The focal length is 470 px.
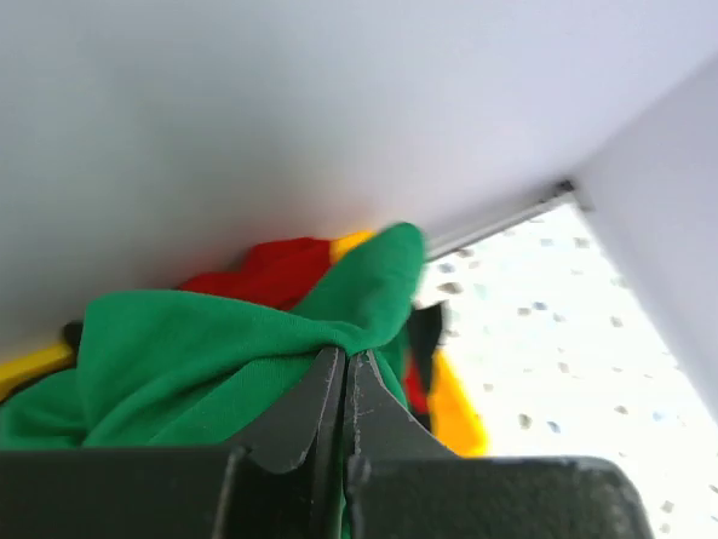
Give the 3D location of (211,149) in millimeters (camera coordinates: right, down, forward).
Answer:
(-74, -60, 240)

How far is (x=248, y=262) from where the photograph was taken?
367 mm

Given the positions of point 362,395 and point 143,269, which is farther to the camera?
point 143,269

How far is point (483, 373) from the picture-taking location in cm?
53.0

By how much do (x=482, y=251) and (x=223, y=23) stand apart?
0.47m

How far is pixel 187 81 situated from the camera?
192 millimetres

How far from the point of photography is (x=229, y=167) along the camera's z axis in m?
0.26

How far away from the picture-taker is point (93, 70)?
16.8 cm

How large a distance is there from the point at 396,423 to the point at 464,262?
50.9 centimetres

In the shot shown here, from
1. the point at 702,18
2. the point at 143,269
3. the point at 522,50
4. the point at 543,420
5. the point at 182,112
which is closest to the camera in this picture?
the point at 182,112

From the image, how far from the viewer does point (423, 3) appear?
0.21 m

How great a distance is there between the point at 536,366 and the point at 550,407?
0.159 ft

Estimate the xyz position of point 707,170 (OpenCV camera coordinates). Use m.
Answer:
(0.395, -0.113, 0.517)

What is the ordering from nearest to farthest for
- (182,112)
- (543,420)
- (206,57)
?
(206,57)
(182,112)
(543,420)

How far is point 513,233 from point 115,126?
0.52 meters

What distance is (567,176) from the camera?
67.7cm

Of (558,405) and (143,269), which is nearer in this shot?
(143,269)

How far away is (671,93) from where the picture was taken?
1.715 ft

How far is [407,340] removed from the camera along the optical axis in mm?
414

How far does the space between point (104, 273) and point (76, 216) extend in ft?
0.26

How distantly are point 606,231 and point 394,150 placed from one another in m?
0.45

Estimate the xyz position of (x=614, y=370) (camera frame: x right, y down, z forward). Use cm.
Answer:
(32.2, 12.7, 57.8)

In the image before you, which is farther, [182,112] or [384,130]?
[384,130]
